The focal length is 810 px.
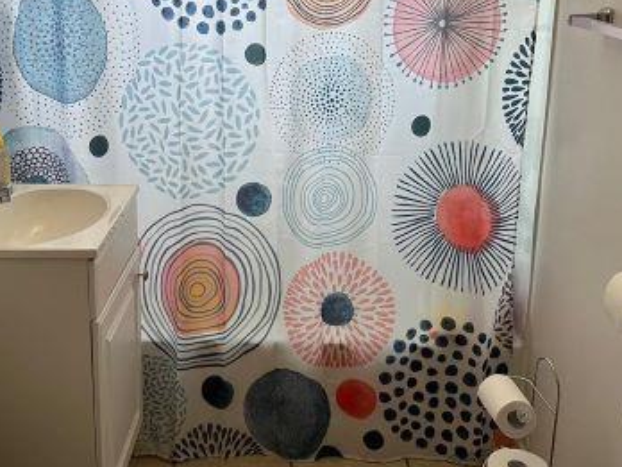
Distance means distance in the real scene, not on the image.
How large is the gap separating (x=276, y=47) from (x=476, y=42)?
21.1 inches

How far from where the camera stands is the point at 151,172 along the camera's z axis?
7.36 ft

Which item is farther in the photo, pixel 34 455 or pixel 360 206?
pixel 360 206

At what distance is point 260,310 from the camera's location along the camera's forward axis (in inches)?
93.9

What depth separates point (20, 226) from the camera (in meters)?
2.03

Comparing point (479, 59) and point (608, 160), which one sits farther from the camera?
point (479, 59)

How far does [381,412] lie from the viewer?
2.49m

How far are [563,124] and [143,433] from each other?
150 centimetres

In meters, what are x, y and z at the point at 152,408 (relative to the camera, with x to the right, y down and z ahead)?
(-0.47, 0.51, 2.45)

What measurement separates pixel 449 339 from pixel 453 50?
0.84 meters

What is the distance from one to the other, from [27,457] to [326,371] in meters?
0.90

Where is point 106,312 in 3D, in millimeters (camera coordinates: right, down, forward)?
(-461, 175, 1844)

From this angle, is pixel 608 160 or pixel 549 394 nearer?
pixel 608 160

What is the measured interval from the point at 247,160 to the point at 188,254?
0.32m

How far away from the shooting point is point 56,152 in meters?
2.22

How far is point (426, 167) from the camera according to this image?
2.25 meters

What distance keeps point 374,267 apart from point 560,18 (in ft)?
2.79

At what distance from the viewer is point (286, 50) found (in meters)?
2.15

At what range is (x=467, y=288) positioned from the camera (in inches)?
92.6

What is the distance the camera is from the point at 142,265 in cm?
229

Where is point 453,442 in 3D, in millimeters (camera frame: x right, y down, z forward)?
(424, 619, 2495)
